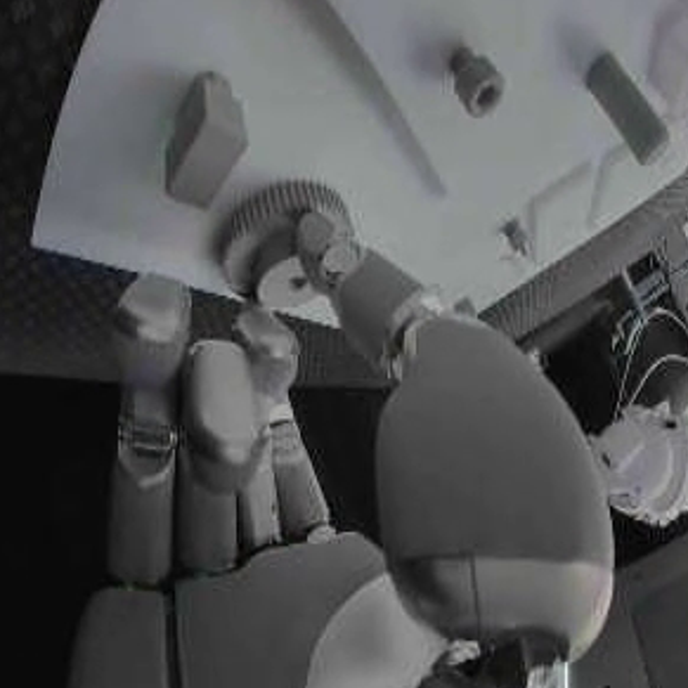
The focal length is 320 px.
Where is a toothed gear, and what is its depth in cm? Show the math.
Location: (273, 211)
Endpoints: (222, 264), (335, 191)
Span in pixels = √((335 - 222)² + (264 - 191)²) = 135 px
Actual span ≈ 5.2 cm
Distance = focal length × actual span / span in pixels = 320 × 5.2 / 135 = 12.3 cm
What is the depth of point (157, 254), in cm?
12.3
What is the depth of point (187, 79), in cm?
7.1
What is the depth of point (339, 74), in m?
0.085
